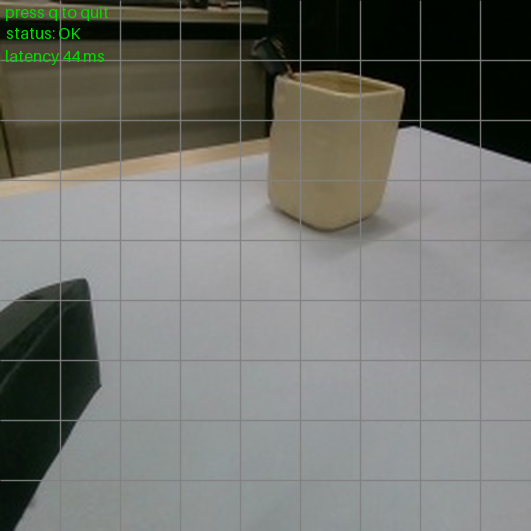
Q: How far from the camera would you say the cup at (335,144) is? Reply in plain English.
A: The depth of the cup at (335,144) is 34.8 cm.
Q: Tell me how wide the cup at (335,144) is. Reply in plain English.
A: Measured across, the cup at (335,144) comes to 9.8 cm.
